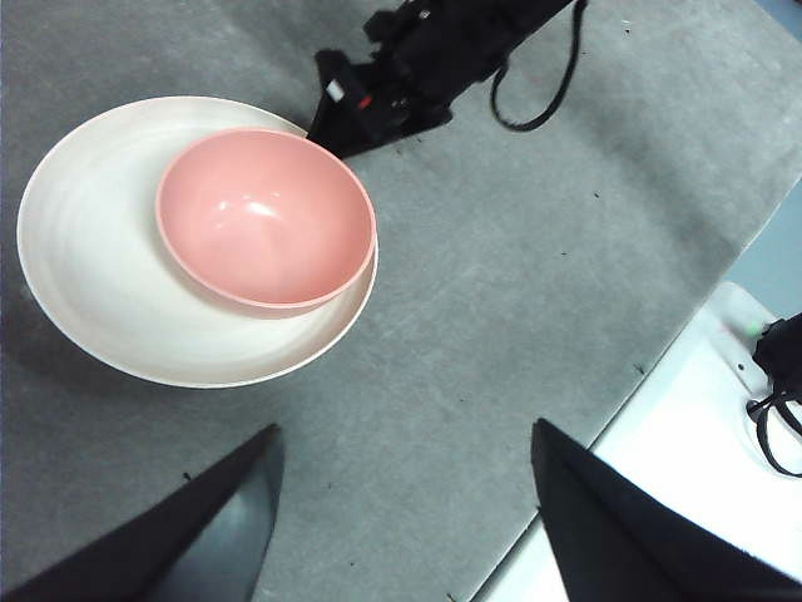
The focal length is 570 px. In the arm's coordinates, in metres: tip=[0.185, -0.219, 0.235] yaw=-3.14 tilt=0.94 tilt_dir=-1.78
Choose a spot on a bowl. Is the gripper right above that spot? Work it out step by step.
Bowl: pixel (266, 218)
Going straight down, the gripper lands at: (297, 567)
Gap right in the picture ~ -0.045 m
Gap up in the picture ~ 0.199 m
Picture right, in the arm's axes = (cos(yaw), sin(yaw)) = (cos(-3.14), sin(-3.14)) = (-1.000, -0.002)
Picture up, in the arm's axes = (-sin(yaw), cos(yaw)) = (0.002, -1.000)
Move = gap right * picture right + gap up * picture up = -0.045 * (-1.000, -0.002) + 0.199 * (0.002, -1.000) = (0.045, -0.199) m
New position = tip + move = (0.185, -0.219) + (0.045, -0.199) = (0.230, -0.418) m
Length of the move = sqrt(0.045**2 + (-0.199)**2) = 0.204 m
Lined up (within 0.02 m)? 0.204 >= 0.02, so no
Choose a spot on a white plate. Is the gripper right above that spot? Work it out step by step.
White plate: pixel (104, 279)
Going straight down, the gripper lands at: (297, 567)
Gap right in the picture ~ -0.122 m
Gap up in the picture ~ 0.135 m
Picture right, in the arm's axes = (cos(yaw), sin(yaw)) = (cos(-3.14), sin(-3.14)) = (-1.000, -0.002)
Picture up, in the arm's axes = (-sin(yaw), cos(yaw)) = (0.002, -1.000)
Move = gap right * picture right + gap up * picture up = -0.122 * (-1.000, -0.002) + 0.135 * (0.002, -1.000) = (0.122, -0.135) m
New position = tip + move = (0.185, -0.219) + (0.122, -0.135) = (0.307, -0.354) m
Length of the move = sqrt(0.122**2 + (-0.135)**2) = 0.182 m
Lined up (within 0.02 m)? 0.182 >= 0.02, so no
